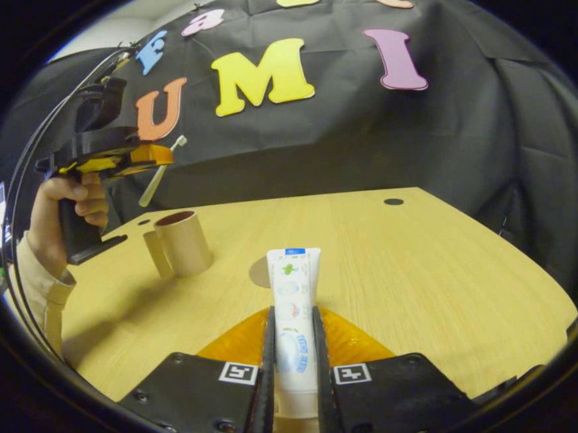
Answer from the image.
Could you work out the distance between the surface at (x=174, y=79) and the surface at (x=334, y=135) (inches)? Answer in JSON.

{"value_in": 30.1}

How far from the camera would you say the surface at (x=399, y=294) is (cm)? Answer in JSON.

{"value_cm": 21.4}

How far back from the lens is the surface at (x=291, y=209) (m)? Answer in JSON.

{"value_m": 0.582}

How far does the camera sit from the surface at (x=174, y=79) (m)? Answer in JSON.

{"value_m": 0.638}

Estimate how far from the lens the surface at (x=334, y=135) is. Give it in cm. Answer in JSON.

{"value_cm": 59.5}

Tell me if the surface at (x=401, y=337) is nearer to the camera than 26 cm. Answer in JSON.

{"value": true}

